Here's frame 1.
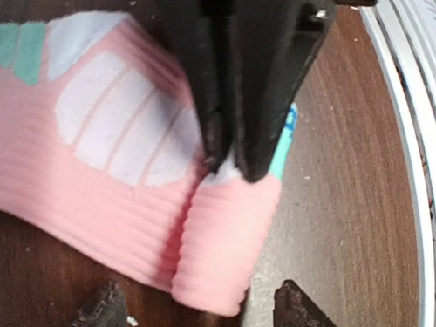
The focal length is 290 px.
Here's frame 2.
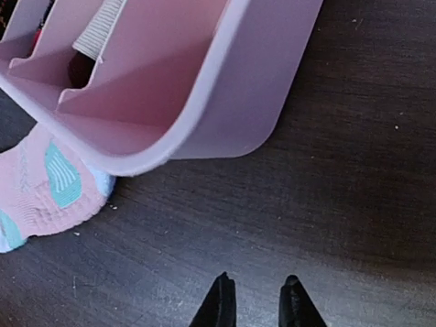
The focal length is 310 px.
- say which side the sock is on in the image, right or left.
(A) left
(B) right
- (A)
